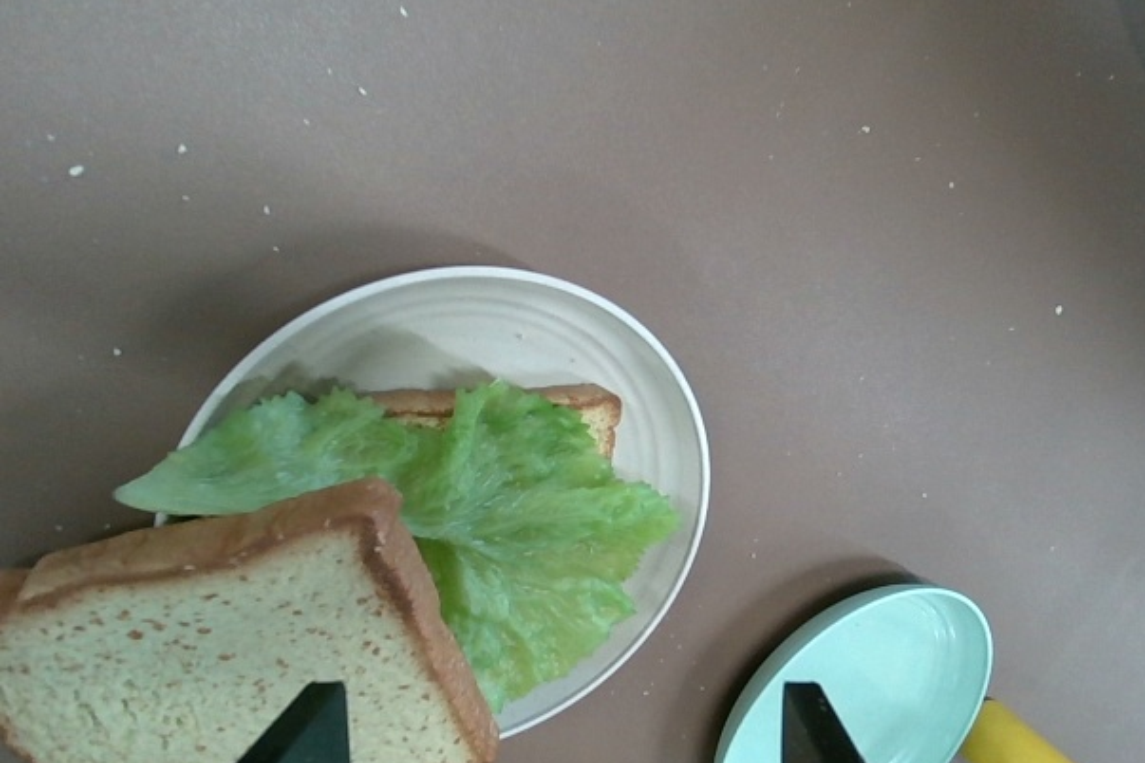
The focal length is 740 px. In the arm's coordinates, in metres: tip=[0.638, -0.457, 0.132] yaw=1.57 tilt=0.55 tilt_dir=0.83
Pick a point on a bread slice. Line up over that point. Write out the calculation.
Bread slice: at (158, 646)
Spot straight below the gripper: (461, 491)
Gap right in the image ≈ -0.095 m
Gap up in the image ≈ -0.022 m
Image right, in the arm's axes = (cos(yaw), sin(yaw)) = (cos(1.57), sin(1.57)) = (0.001, 1.000)
Image up, in the arm's axes = (-sin(yaw), cos(yaw)) = (-1.000, 0.001)
Move = gap right × image right + gap up × image up = -0.095 × (0.001, 1.000) + (-0.022) × (-1.000, 0.001) = (0.022, -0.095) m
New position = tip + move = (0.638, -0.457) + (0.022, -0.095) = (0.660, -0.552) m
Distance to move = √(0.022² + (-0.095)²) = 0.098 m
Lined up already (within 0.02 m)? 0.098 ≥ 0.02, so no
